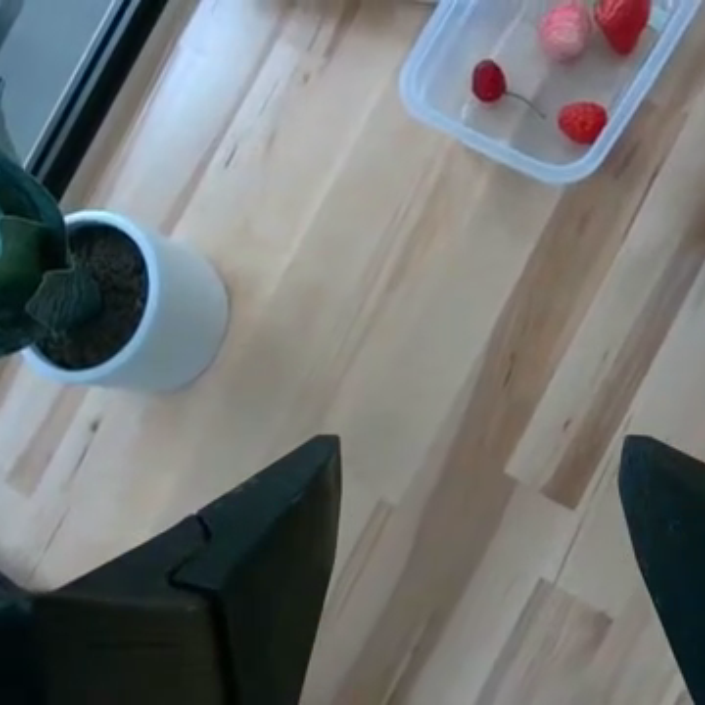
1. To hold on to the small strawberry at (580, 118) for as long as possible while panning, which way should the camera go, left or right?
Right
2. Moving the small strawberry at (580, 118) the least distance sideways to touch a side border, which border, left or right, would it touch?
Right
